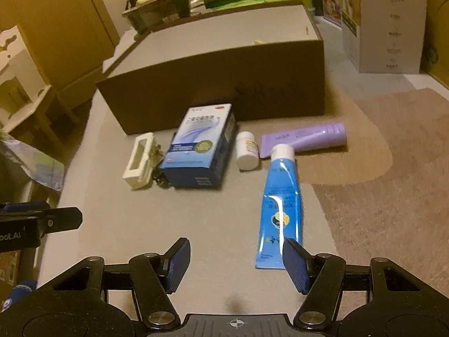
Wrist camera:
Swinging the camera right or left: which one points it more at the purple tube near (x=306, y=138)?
Right
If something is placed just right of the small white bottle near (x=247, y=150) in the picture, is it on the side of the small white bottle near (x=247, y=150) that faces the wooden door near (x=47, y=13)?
No
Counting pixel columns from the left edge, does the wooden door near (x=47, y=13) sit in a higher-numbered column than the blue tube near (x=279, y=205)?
No
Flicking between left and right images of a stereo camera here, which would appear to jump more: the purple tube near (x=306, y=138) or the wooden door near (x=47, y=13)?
The purple tube
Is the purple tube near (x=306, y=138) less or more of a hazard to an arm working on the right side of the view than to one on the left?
More
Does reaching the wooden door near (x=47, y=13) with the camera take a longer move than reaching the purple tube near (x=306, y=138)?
Yes
